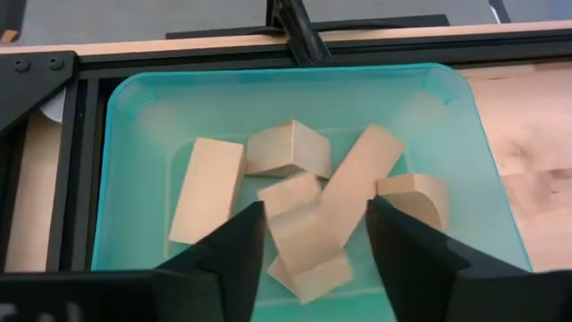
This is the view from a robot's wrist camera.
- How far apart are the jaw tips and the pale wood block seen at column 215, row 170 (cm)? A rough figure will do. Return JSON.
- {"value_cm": 8}
